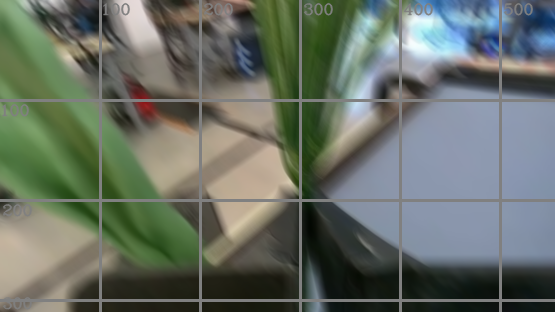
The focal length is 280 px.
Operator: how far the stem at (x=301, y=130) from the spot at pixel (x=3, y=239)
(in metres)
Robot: Straight line: 2.36 m.
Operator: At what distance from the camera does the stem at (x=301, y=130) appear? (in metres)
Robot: The stem at (x=301, y=130) sits about 0.10 m away.
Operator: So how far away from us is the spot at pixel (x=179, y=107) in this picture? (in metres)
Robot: It's 2.93 m away.
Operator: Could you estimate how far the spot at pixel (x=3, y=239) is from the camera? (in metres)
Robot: Depth: 1.68 m.
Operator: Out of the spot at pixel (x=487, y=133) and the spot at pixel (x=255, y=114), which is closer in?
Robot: The closer one is the spot at pixel (x=487, y=133).
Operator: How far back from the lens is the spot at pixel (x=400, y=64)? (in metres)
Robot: Close to 3.05 m.
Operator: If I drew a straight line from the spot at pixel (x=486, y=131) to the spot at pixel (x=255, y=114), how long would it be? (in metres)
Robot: Roughly 2.19 m.
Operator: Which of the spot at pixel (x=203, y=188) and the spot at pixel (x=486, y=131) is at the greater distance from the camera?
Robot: The spot at pixel (x=203, y=188) lies farther out.
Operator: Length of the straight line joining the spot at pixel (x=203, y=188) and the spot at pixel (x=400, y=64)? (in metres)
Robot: My estimate is 2.52 m.
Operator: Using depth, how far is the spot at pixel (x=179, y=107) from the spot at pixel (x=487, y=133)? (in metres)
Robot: I'd say 2.88 m.
